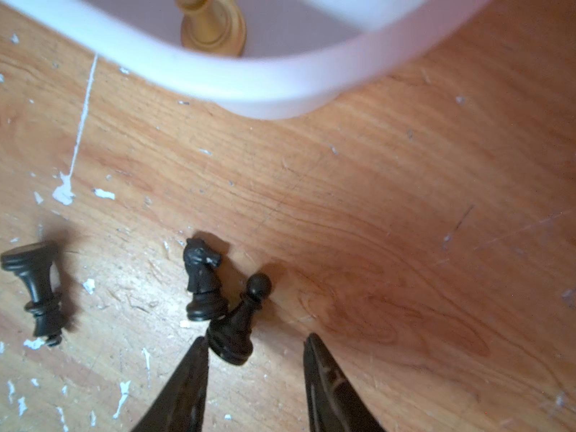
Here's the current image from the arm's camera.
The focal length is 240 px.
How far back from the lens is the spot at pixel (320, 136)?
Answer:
10.6cm
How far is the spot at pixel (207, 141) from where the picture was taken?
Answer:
10.4cm
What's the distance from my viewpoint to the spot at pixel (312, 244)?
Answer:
11.0cm
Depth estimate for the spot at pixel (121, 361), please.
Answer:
11.4cm
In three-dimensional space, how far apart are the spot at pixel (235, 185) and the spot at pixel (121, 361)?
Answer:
10.2cm
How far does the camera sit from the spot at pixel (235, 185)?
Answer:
10.6cm
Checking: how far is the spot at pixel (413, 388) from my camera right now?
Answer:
11.8cm
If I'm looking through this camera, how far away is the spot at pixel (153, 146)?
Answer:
10.4cm
